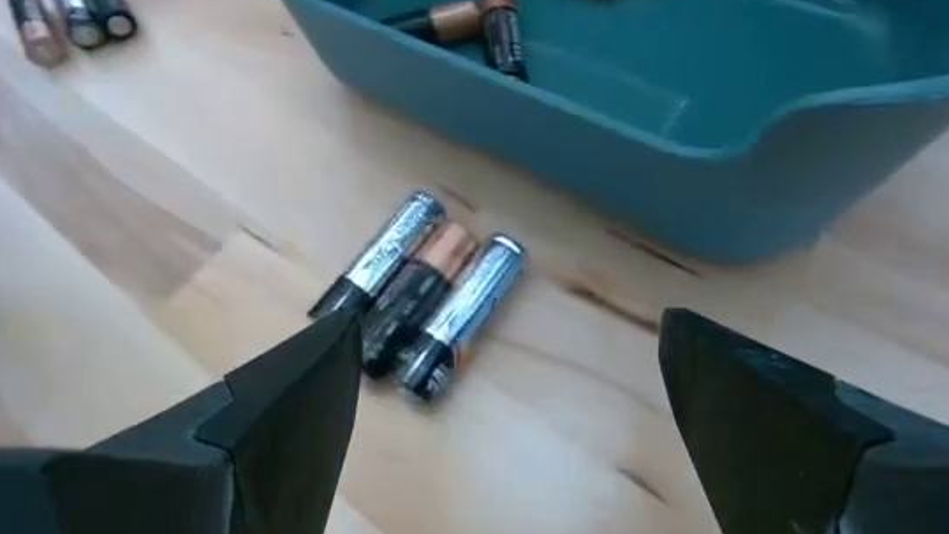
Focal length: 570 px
| the teal bin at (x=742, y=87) separation from fingertips | 13.3 cm |
| the black-and-copper battery at (x=418, y=289) separation from fingertips | 5.2 cm |
| the copper-topped battery at (x=444, y=23) separation from fingertips | 14.0 cm |
